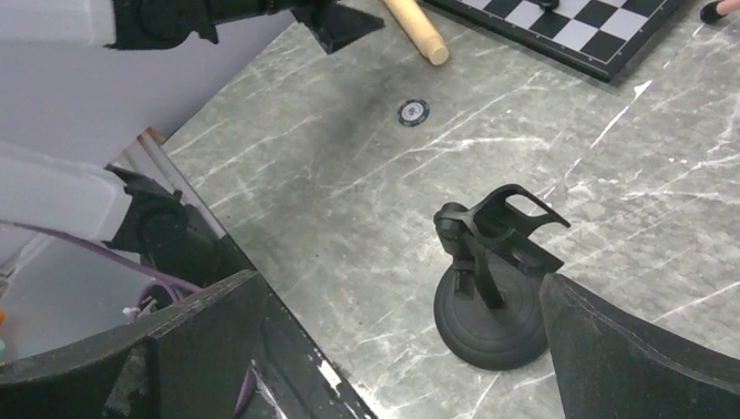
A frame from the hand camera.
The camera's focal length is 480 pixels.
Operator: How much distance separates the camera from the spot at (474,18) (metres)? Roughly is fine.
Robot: Depth: 0.59 m.
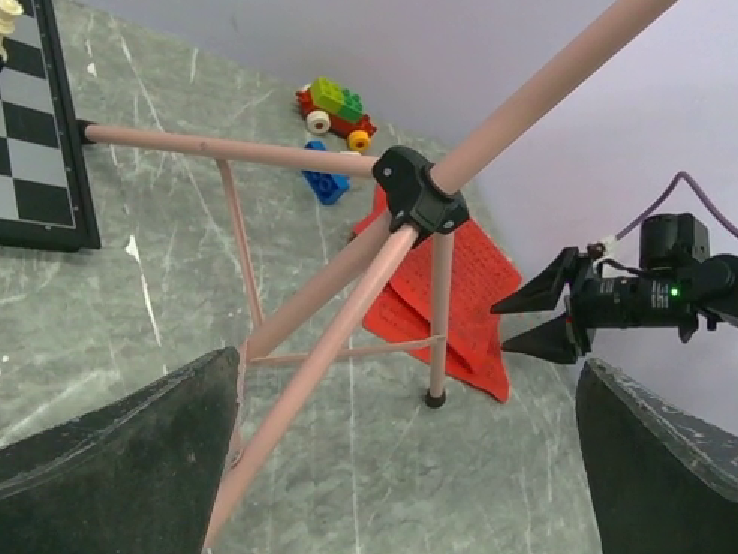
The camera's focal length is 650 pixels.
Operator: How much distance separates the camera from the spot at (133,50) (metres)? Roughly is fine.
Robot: Depth: 0.66 m.
